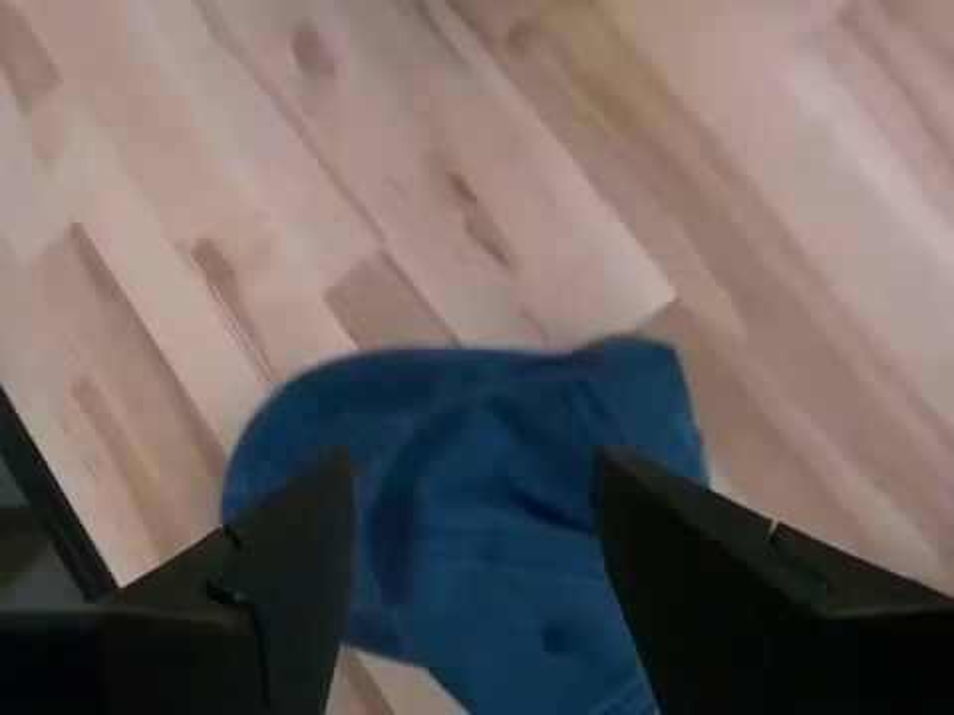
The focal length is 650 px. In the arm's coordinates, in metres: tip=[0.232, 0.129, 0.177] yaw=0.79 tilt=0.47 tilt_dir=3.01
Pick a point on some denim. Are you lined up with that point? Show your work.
Denim: pixel (468, 428)
Going straight down, the gripper lands at: (560, 411)
Gap right in the image ≈ -0.035 m
Gap up in the image ≈ -0.008 m
Image right, in the arm's axes = (cos(yaw), sin(yaw)) = (cos(0.79), sin(0.79)) = (0.704, 0.710)
Image up, in the arm's axes = (-sin(yaw), cos(yaw)) = (-0.710, 0.704)
Move = gap right × image right + gap up × image up = -0.035 × (0.704, 0.710) + (-0.008) × (-0.710, 0.704) = (-0.019, -0.030) m
Goal = tip + move = (0.232, 0.129) + (-0.019, -0.030) = (0.213, 0.099) m
Length of the move = √((-0.019)² + (-0.030)²) = 0.036 m
Lined up (within 0.02 m)? 0.036 ≥ 0.02, so no
